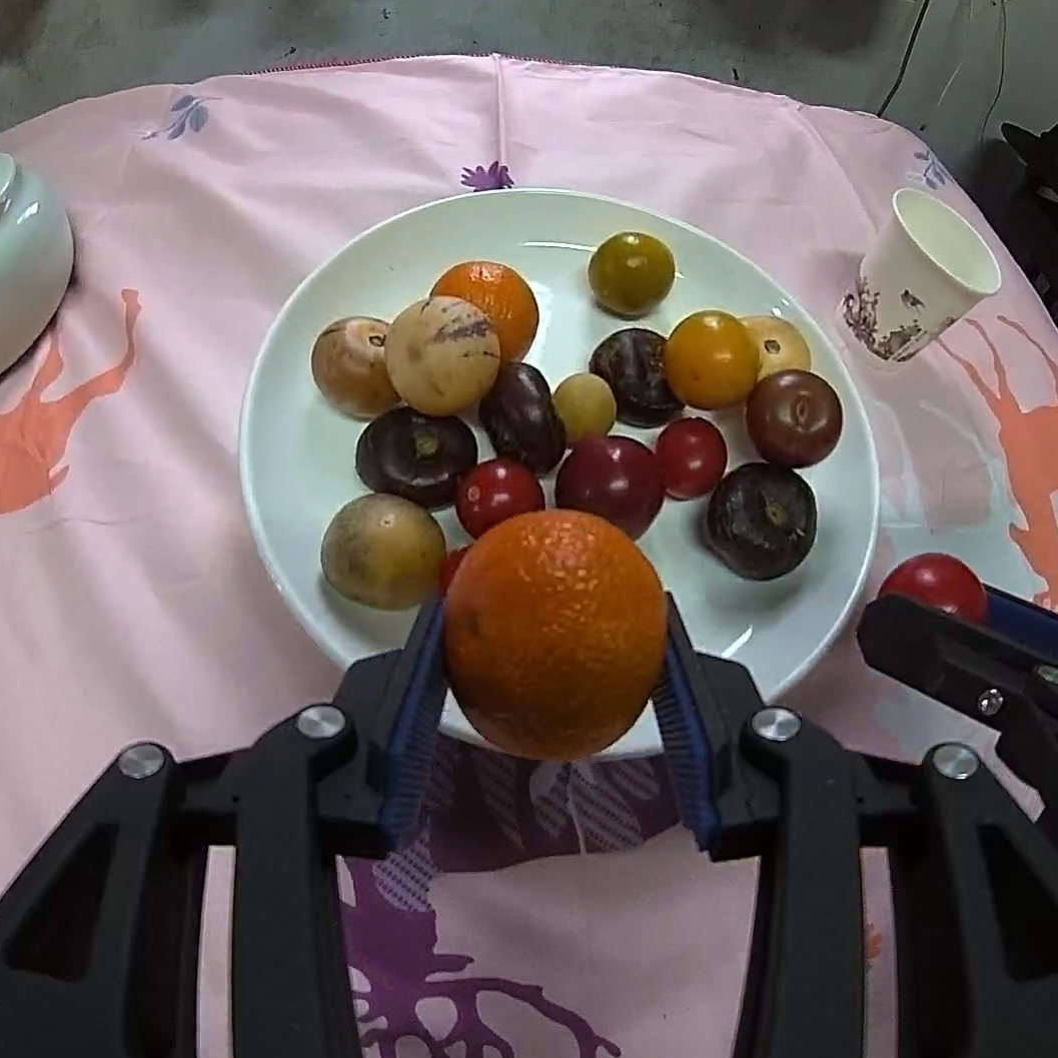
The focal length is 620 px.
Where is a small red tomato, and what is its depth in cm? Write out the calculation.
Position in the image: (693, 453)
Edges: (682, 418), (703, 495)
Apparent span = sqrt((703 - 682)^2 + (495 - 418)^2) = 80 px
Real span ≈ 3.0 cm
Depth = focal length * real span / apparent span = 620 * 3.0 / 80 = 23.2 cm
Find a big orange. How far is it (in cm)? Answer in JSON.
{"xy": [554, 603], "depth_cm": 9.3}
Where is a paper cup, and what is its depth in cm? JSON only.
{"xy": [926, 268], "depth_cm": 23.9}
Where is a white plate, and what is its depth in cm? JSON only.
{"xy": [297, 444], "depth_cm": 22.3}
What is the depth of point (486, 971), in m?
0.150
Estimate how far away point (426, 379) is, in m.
0.199
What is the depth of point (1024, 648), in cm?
9.3
